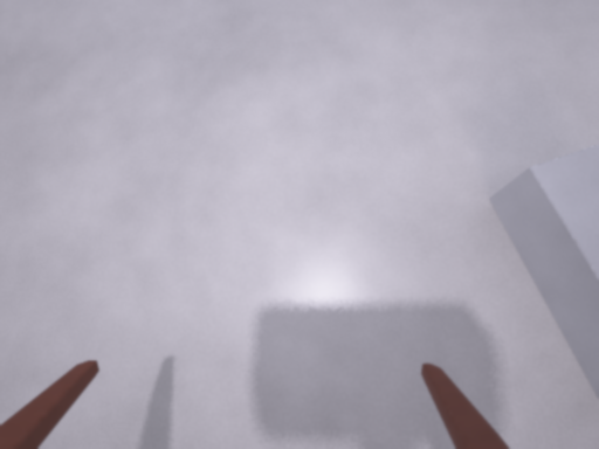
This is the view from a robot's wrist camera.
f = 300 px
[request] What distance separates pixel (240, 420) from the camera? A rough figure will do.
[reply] around 10cm
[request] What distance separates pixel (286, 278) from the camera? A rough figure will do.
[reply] around 12cm
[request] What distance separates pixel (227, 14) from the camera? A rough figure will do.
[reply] around 16cm
